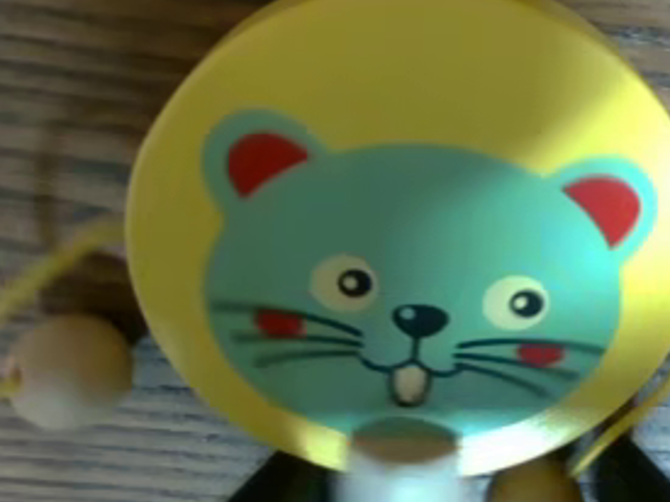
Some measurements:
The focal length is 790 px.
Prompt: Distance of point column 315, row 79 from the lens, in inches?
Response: 2.4

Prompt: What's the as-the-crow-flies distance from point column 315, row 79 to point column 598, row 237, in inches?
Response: 1.0

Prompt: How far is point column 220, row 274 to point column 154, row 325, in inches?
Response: 0.4

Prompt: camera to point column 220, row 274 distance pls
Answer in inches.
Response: 2.8

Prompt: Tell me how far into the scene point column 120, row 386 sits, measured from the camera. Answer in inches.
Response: 3.6

